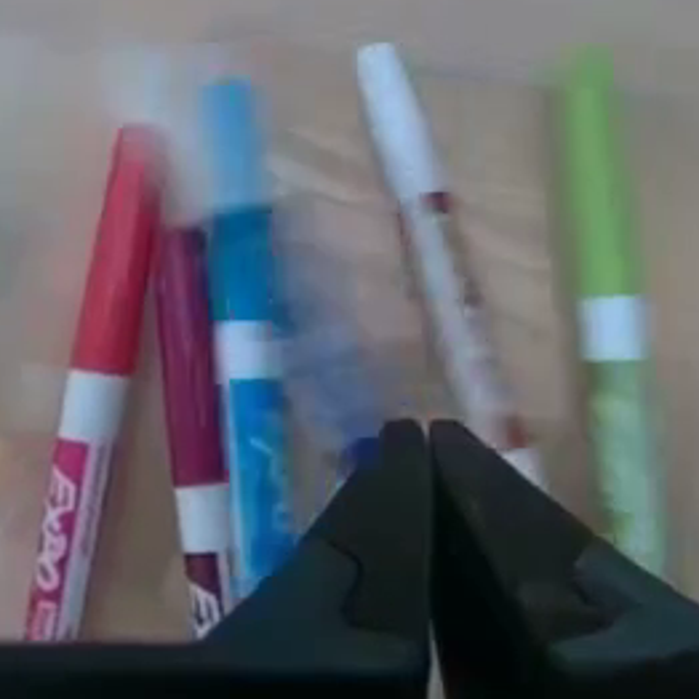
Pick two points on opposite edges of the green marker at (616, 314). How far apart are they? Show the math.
Actual size ≈ 1.3 cm
Edge pixels: (580, 319), (646, 310)
Apparent size = √((646 - 580)² + (319 - 310)²) = 67 px
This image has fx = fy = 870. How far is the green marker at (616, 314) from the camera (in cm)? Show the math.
Distance from the camera = focal length × actual size / apparent size = 870 × 1.3 / 67 = 16.9 cm
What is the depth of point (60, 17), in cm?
17.8
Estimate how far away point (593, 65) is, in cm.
17.2
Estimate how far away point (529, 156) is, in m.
0.17
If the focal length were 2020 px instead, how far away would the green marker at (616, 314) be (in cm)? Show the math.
Distance from the camera = focal length × actual size / apparent size = 2020 × 1.3 / 67 = 39.2 cm
